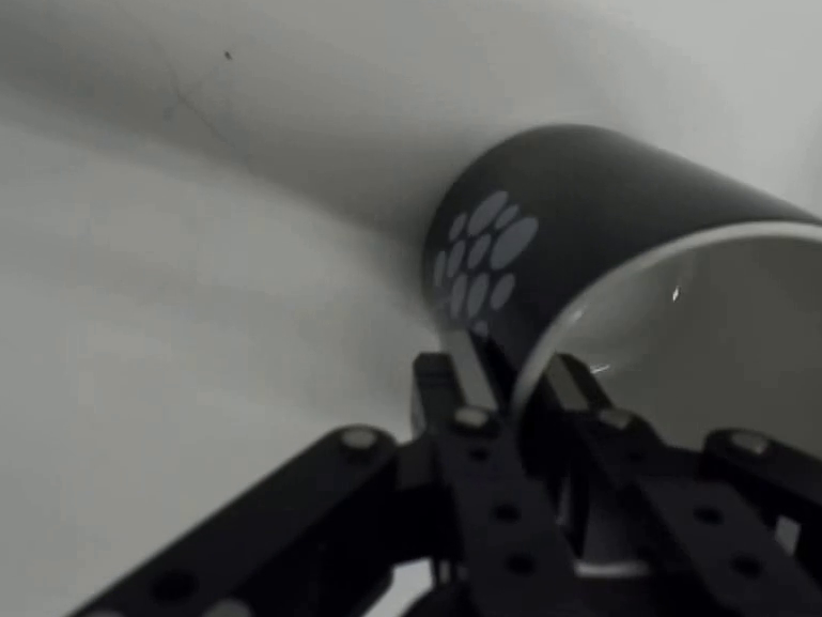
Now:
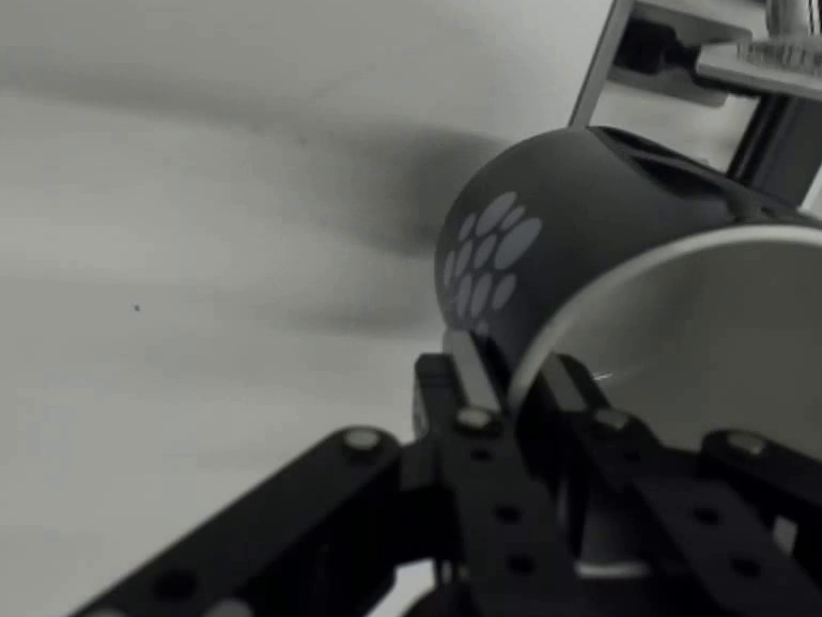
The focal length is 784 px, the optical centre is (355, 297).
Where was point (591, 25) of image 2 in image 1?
hidden
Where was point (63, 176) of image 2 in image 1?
[227, 484]
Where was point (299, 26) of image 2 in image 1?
hidden
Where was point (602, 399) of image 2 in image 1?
on the gripper
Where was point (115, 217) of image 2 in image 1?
hidden
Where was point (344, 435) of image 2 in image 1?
on the gripper
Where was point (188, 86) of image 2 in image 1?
[359, 419]
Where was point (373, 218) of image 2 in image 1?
hidden
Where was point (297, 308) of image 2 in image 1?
hidden
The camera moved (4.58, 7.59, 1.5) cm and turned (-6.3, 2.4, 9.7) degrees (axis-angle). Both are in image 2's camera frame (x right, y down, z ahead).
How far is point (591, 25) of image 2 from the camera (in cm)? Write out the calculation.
Same point in image 1: hidden, so can't triangulate
Estimated depth ≈ 26.8 cm
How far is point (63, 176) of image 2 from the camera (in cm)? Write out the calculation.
Same point in image 1: (227, 484)
Lens distortion: small
Corrected for the turn = (227, 484) rotated by (6.3, -2.4, -9.7) degrees = (222, 417)
Shift in y = 417 − 176 = 241 px
Pixels from centre = 417 − 297 = 120 px
Depth = (focal length × move down − pixels from centre × move ahead) / shift = (784 × 7.59 − 120 × 1.5) / 241 = (5950.56 − 180) / 241 = 5770.56 / 241 = 23.9 cm
